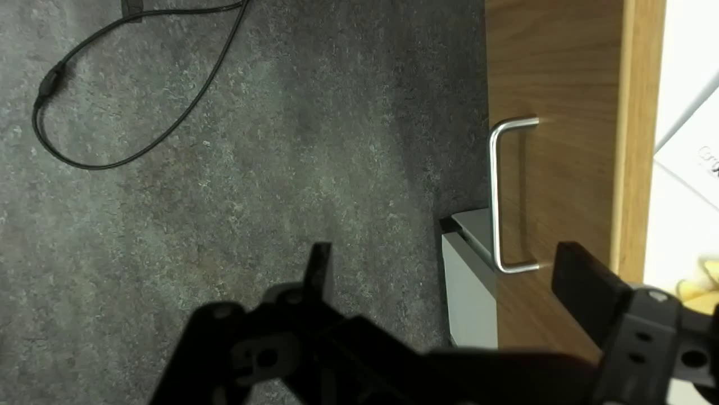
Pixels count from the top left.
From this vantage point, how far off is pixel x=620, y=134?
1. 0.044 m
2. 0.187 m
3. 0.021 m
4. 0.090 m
2. 0.187 m

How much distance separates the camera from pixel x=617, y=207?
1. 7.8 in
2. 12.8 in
1. 7.8 in

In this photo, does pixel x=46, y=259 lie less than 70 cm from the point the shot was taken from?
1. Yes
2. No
2. No

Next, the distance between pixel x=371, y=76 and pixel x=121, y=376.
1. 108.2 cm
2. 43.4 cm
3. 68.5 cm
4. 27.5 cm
1. 108.2 cm

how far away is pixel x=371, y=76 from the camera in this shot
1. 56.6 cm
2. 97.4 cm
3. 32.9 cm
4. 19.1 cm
2. 97.4 cm

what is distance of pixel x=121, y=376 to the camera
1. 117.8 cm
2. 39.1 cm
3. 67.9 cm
1. 117.8 cm

